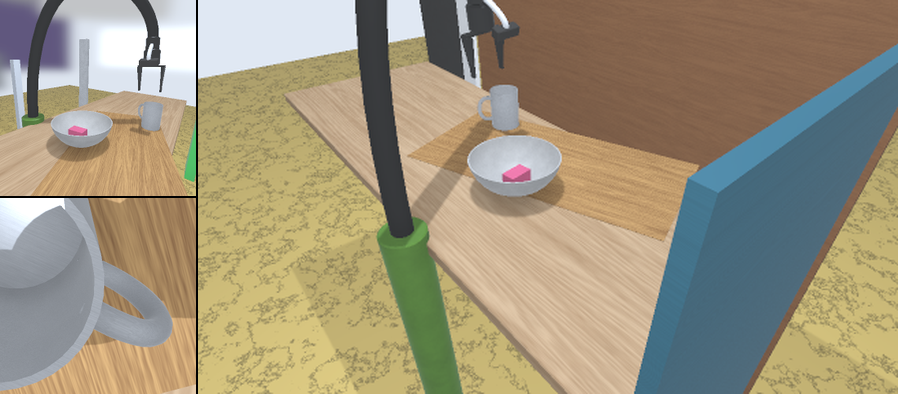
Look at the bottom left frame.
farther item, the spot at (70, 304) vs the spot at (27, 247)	The spot at (27, 247).
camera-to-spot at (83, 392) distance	28.4 centimetres.
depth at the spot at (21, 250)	25.1 centimetres.
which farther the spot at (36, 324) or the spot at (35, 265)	The spot at (35, 265).
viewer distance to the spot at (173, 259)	26.1 centimetres.
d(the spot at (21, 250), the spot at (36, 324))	5.7 centimetres.
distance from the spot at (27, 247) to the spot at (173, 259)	7.3 centimetres.
